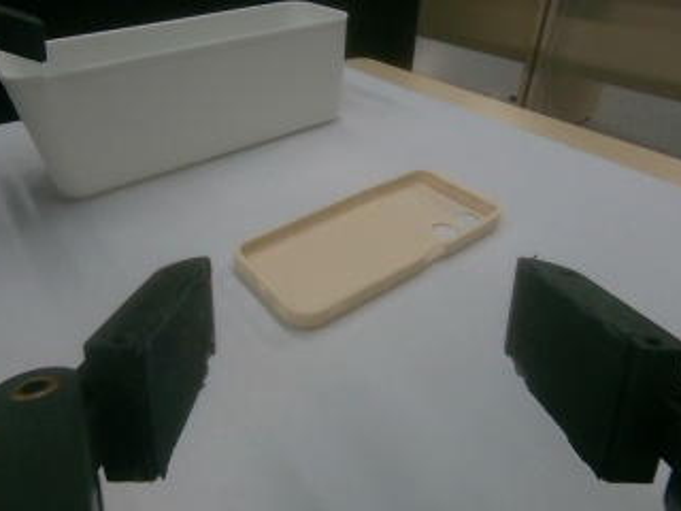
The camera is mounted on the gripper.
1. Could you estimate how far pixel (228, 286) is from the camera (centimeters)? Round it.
Around 27 centimeters
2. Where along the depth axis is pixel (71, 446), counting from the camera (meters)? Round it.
Around 0.05 meters
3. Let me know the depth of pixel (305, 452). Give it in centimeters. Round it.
Around 19 centimeters
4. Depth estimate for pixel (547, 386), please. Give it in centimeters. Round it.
Around 9 centimeters
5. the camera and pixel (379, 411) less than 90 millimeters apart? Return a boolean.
False
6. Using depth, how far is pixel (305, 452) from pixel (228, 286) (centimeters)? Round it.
Around 11 centimeters
